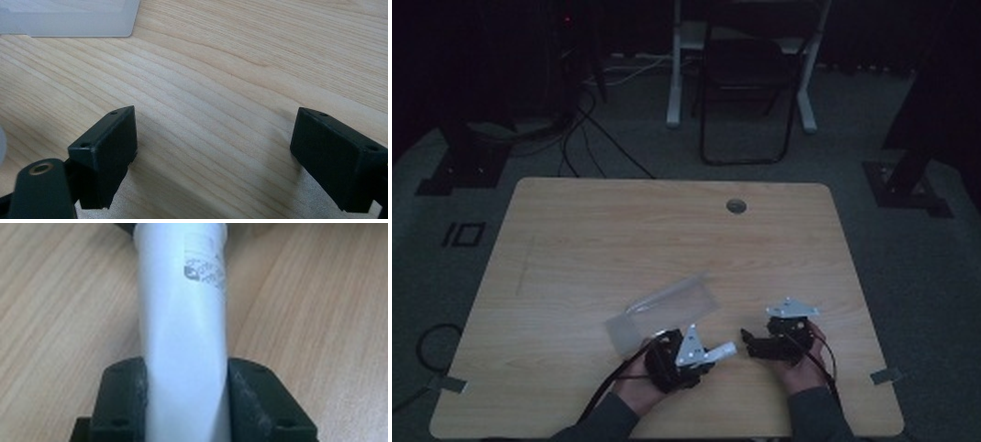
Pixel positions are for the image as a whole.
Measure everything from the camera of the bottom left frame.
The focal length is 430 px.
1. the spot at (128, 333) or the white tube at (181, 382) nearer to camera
The white tube at (181, 382) is the nearer one.
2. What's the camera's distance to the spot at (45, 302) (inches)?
Roughly 6 in from the viewpoint.
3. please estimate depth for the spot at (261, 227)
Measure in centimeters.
Approximately 19 cm.
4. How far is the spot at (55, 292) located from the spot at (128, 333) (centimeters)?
I get 4 cm.
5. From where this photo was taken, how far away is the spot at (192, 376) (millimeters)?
I'd estimate 91 mm.
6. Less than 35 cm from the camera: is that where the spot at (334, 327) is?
Yes.
